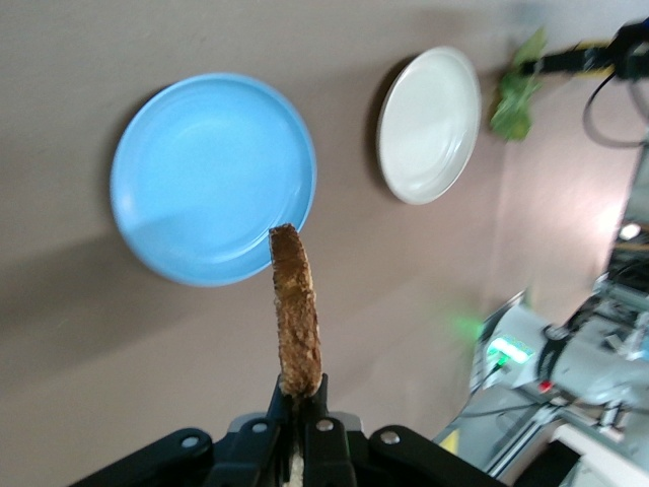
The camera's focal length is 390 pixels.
Q: Does the bread at <300, 377> have a width larger than 3 centimetres? True or false?
A: False.
Q: i need the depth for the bread at <300, 377>
A: Approximately 13.9 centimetres.
Q: Estimate the camera's range to the blue plate at <215, 161>.
A: Approximately 37.5 centimetres.
Q: How far do you reckon the bread at <300, 377> is from the blue plate at <215, 161>?
A: Approximately 28.6 centimetres.
